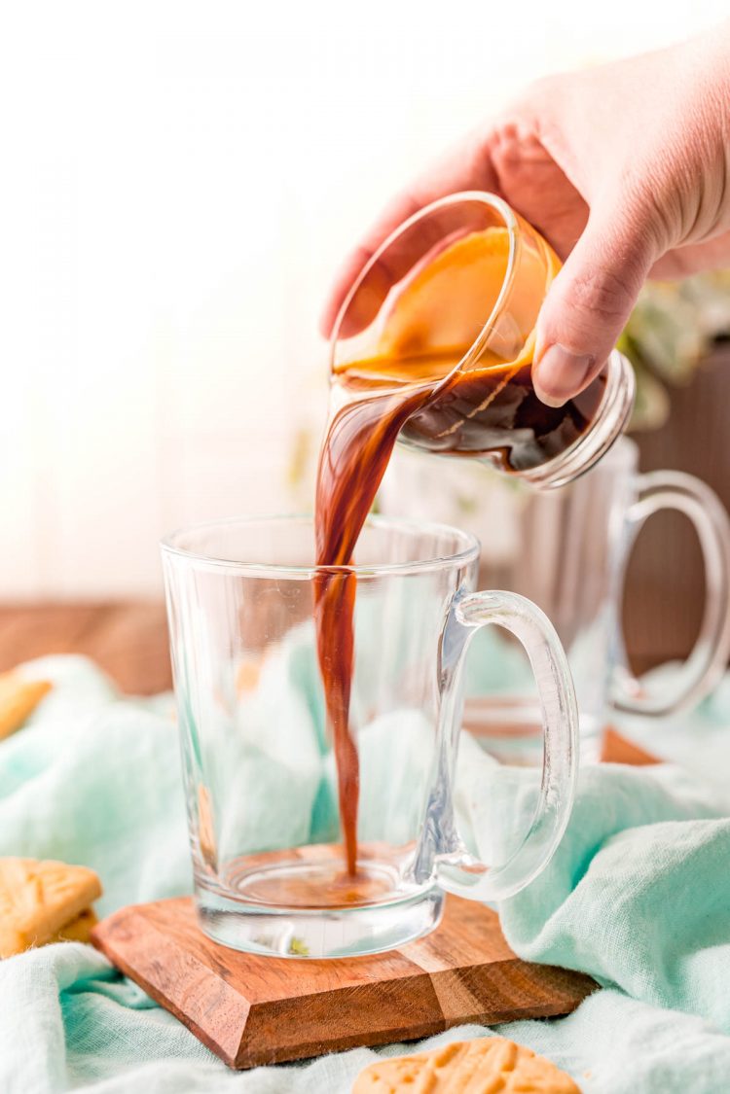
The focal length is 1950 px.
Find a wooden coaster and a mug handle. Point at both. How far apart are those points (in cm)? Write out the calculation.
Wooden coaster: at (333, 988), depth ≈ 47.5 cm
Mug handle: at (554, 744), depth ≈ 47.9 cm
Offset in the image plane ≈ 8.0 cm
Depth offset = 47.9 - 47.5 = 0.4 cm
Total distance = √(offset in the image plane² + depth offset²) = √(8.0² + 0.4²) = 8.0 cm
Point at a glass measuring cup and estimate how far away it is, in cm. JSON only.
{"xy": [471, 342], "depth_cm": 53.1}
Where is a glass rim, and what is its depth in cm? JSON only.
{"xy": [313, 568], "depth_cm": 47.6}
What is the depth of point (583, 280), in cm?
49.3
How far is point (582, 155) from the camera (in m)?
0.553
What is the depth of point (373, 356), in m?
0.562
